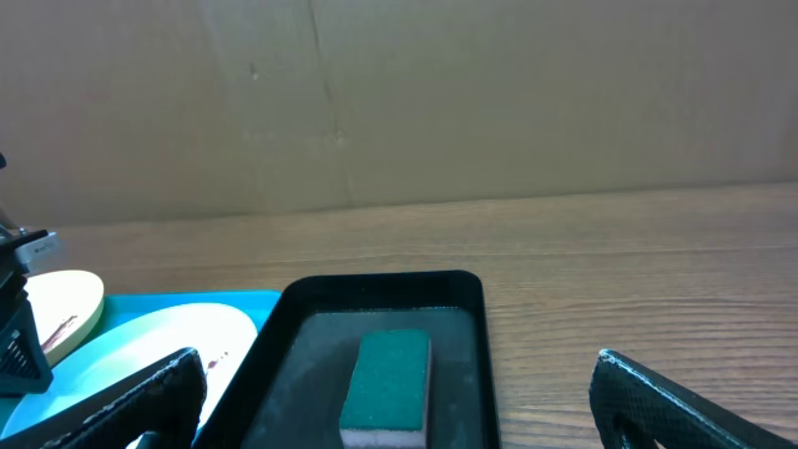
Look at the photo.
Suppose the left side of the image were blacked out. Would the part of the wet black tray at (278,409) be hidden?
yes
In a selfie-style mirrored version of this photo, is the wet black tray at (278,409) on the left side?
no
